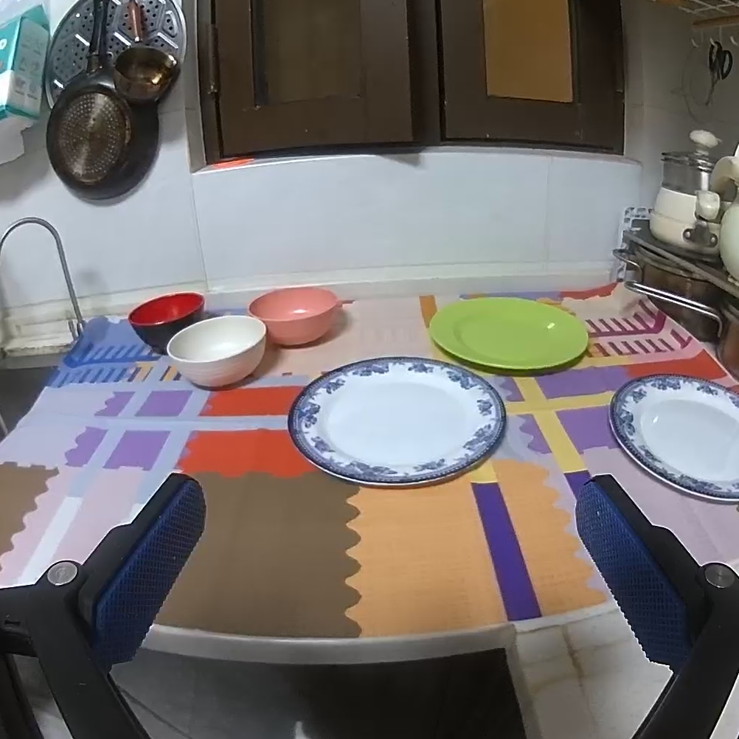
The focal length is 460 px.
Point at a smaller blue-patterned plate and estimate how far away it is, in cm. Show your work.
Position in the image: (389, 421)
Endpoints: (288, 421), (505, 421)
Apparent size = 505 - 288 = 217 px
Actual size ≈ 21.6 cm
Distance = focal length · actual size / apparent size = 460 · 21.6 / 217 = 45.8 cm
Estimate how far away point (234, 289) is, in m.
0.730
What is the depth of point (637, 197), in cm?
70.4
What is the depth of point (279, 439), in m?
0.440
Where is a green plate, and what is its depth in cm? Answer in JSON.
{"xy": [487, 331], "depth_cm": 63.5}
